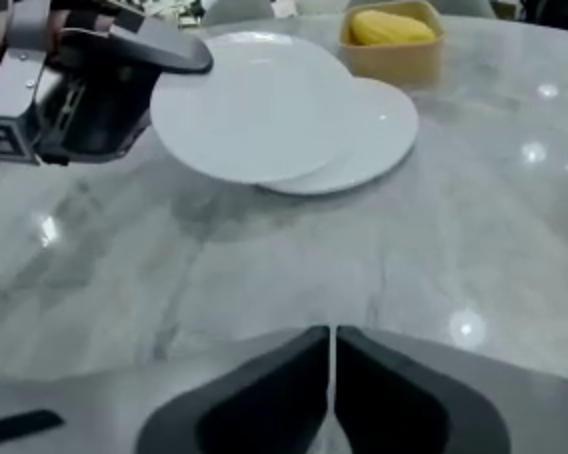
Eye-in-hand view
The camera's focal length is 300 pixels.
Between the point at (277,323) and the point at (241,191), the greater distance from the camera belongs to the point at (241,191).
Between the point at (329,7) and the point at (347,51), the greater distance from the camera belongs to the point at (329,7).
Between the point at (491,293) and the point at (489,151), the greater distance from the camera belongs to the point at (489,151).
